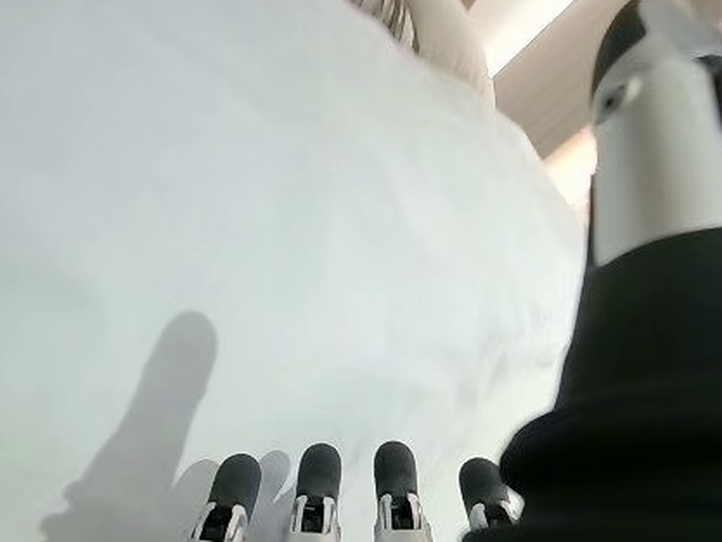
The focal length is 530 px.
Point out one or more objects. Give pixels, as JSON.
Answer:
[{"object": "flat white cover", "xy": [118, 225]}]

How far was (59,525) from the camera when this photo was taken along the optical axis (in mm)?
129

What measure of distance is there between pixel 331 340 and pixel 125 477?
0.103 metres

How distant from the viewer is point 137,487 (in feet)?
0.476

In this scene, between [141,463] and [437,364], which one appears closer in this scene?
[141,463]

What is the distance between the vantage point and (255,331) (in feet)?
0.670

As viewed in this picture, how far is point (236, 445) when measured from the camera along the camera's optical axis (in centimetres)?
17.2

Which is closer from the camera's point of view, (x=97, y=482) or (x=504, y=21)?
(x=97, y=482)

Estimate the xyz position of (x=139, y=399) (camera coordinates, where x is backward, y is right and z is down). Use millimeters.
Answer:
(-159, -68, 40)

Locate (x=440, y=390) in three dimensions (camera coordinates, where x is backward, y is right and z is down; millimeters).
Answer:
(-277, 42, 64)

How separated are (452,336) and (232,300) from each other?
149mm

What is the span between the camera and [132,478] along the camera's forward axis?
14.5cm

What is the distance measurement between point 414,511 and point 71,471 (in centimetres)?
9.2

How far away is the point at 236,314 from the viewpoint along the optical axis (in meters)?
0.204

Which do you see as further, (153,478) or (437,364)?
(437,364)

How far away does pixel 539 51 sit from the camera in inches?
92.90

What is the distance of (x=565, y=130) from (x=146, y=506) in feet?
8.905

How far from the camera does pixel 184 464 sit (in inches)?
6.17
